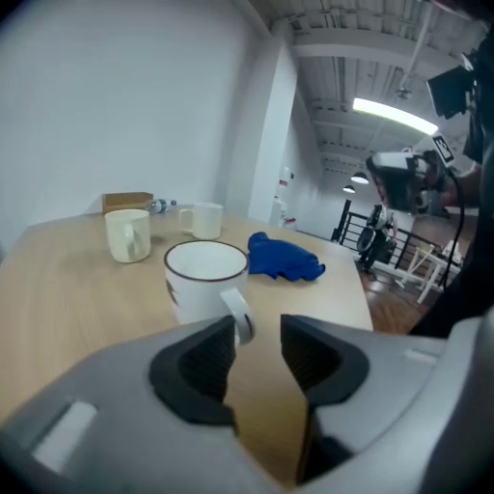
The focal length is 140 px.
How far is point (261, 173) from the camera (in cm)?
112.9
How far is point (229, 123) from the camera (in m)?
0.93
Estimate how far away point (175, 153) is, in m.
0.71
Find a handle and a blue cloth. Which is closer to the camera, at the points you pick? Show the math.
Handle: at (188, 231), depth ~ 39.9 cm
Blue cloth: at (274, 258), depth ~ 28.7 cm
Comparison: 28.7 < 39.9
Answer: blue cloth
